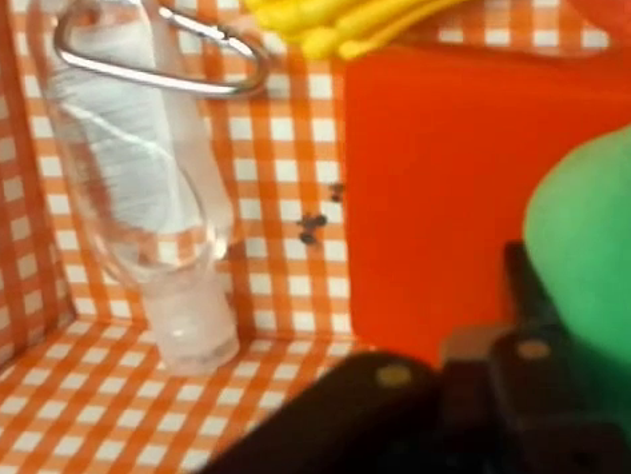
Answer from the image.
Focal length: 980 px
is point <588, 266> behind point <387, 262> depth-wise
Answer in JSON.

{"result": false}

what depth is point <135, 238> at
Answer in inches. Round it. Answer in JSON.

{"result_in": 11}

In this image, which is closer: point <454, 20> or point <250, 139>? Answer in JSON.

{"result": "point <454, 20>"}

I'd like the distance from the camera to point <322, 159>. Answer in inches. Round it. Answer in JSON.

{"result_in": 10}

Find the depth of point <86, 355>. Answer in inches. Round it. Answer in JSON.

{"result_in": 11}

